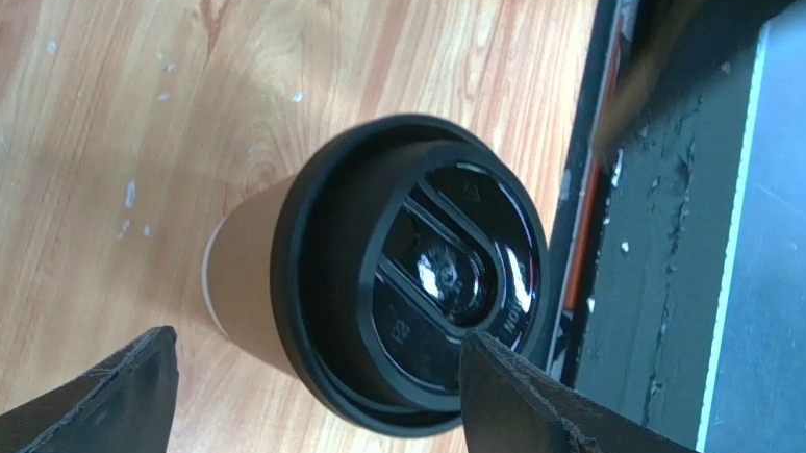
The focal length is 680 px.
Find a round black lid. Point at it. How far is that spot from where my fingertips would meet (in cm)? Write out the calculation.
Where the fingertips would meet: at (317, 353), depth ≈ 14.9 cm
Round black lid: at (410, 248), depth ≈ 16.9 cm
Ahead = object depth - fingertip depth = 16.9 - 14.9 = 2.0 cm
Right of the fingertips ≈ 2.3 cm
Down from the fingertips ≈ -2.4 cm
Distance = √(ahead² + right² + down²) = √(2.0² + 2.3² + (-2.4)²) = 3.9 cm
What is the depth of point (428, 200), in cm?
16.8
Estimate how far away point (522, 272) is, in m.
0.186
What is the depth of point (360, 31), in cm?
28.9
